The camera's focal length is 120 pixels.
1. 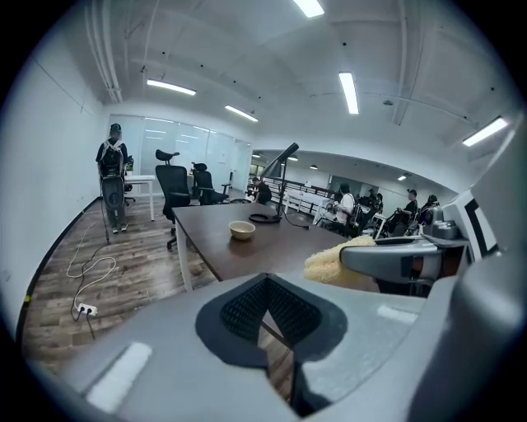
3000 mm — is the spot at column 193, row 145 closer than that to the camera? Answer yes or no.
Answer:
no
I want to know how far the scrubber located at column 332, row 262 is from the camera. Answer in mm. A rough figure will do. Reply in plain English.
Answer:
In camera coordinates, the scrubber located at column 332, row 262 has a depth of 137 mm.
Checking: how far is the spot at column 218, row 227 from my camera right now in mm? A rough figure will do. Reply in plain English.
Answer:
Along the camera's viewing axis, the spot at column 218, row 227 is 590 mm out.
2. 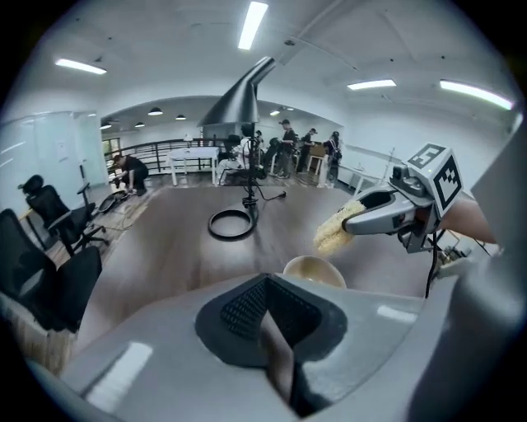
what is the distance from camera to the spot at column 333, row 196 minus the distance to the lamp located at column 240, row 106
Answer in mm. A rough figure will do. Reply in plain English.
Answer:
The camera's distance to the spot at column 333, row 196 is greater than its distance to the lamp located at column 240, row 106 by 510 mm.
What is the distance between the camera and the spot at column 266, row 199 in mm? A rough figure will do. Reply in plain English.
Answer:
The distance from the camera to the spot at column 266, row 199 is 551 mm.
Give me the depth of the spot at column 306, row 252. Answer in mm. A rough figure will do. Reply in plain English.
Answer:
Looking through the camera, the spot at column 306, row 252 is about 310 mm away.
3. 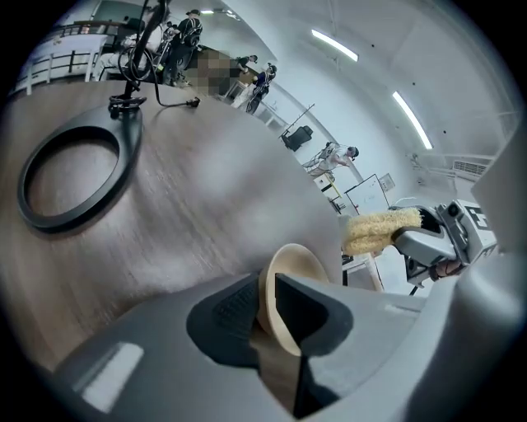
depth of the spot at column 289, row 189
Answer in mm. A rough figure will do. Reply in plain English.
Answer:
In camera coordinates, the spot at column 289, row 189 has a depth of 342 mm.
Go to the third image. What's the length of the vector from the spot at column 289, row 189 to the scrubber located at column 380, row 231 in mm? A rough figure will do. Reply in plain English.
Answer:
Going straight from the spot at column 289, row 189 to the scrubber located at column 380, row 231 covers 263 mm.
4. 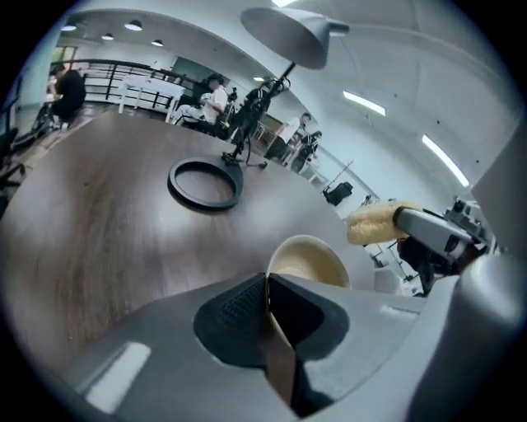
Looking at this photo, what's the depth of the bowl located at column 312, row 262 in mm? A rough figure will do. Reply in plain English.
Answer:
Relative to the camera, the bowl located at column 312, row 262 sits at a depth of 144 mm.
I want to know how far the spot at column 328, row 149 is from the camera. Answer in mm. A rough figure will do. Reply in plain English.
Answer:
The depth at the spot at column 328, row 149 is 3461 mm.
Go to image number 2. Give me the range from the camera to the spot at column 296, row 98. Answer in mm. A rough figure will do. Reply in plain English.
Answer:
The distance from the camera to the spot at column 296, row 98 is 2786 mm.
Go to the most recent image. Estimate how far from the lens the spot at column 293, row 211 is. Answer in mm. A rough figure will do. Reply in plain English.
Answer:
Seen from the camera, the spot at column 293, row 211 lies at a depth of 367 mm.
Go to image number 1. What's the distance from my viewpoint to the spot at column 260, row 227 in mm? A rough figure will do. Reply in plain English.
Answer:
The spot at column 260, row 227 appears at a camera distance of 700 mm.
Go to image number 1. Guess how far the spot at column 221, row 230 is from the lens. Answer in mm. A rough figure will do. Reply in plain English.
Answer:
The image puts the spot at column 221, row 230 at a depth of 567 mm.
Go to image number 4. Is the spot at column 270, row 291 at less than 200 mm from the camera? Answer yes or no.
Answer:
yes
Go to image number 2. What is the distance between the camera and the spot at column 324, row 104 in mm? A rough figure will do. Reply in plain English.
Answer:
The camera sees the spot at column 324, row 104 at a depth of 2926 mm.
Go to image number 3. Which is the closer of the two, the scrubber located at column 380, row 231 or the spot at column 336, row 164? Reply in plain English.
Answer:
The scrubber located at column 380, row 231 and the spot at column 336, row 164 differ in depth, and the closer of them is the scrubber located at column 380, row 231.
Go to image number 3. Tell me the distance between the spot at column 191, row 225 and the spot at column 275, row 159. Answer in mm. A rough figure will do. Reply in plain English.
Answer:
Between the spot at column 191, row 225 and the spot at column 275, row 159, the distance is 373 mm.
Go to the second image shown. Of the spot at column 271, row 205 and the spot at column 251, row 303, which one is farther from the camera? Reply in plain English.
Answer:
Depth comparison of the spot at column 251, row 303 and the spot at column 271, row 205: the farther is the spot at column 271, row 205.
